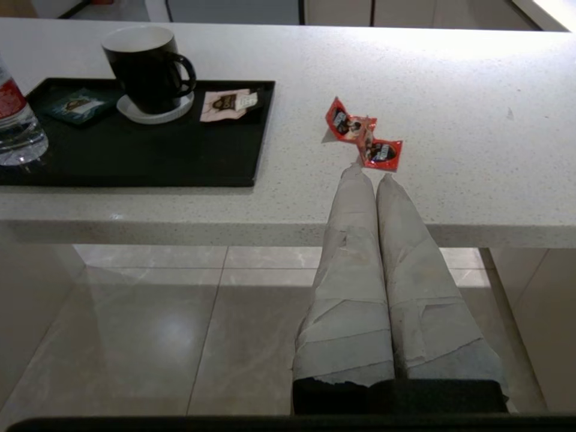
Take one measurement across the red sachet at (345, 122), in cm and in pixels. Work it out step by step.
True size ≈ 5.2 cm
Endpoints: (327, 112), (361, 131)
Apparent size = √((361 − 327)² + (131 − 112)²) = 39 px
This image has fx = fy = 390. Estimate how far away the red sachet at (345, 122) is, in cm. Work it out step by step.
Depth = focal length × true size / apparent size = 390 × 5.2 / 39 = 52.0 cm
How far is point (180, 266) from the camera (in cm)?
146.2
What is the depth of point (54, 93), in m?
0.561
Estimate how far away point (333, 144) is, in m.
0.496
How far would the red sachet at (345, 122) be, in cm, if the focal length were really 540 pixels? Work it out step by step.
Depth = focal length × true size / apparent size = 540 × 5.2 / 39 = 72.0 cm
